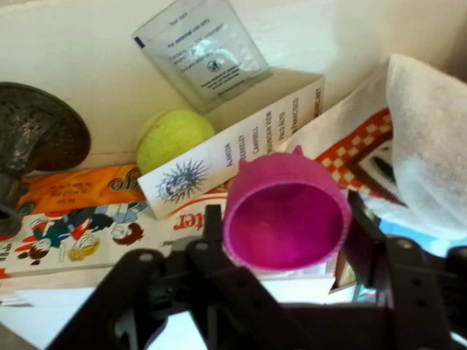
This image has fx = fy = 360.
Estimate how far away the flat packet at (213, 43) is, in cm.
24.8
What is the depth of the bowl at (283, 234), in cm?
17.2
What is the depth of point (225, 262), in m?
0.112
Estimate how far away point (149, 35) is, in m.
0.231
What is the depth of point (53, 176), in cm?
32.9
